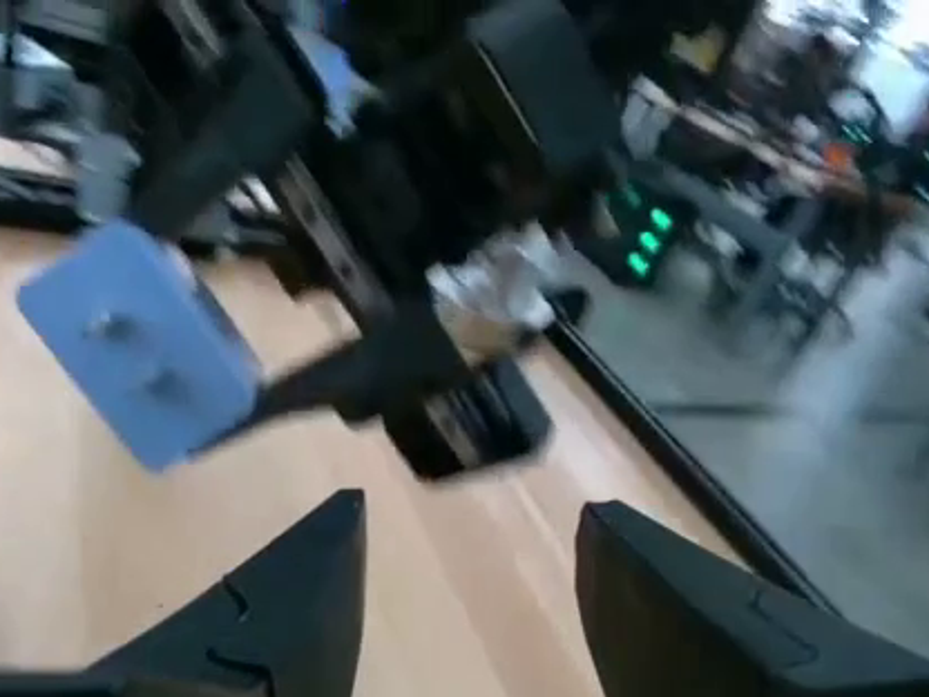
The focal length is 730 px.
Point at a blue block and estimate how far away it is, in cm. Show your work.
Location: (128, 320)
Edge pixels: (73, 249), (219, 436)
Apparent span = √((219 - 73)² + (436 - 249)²) = 237 px
Real span ≈ 4.6 cm
Depth = focal length · real span / apparent span = 730 · 4.6 / 237 = 14.2 cm
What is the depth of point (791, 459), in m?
2.65
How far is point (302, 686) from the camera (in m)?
0.07
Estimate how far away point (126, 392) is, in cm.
14.5
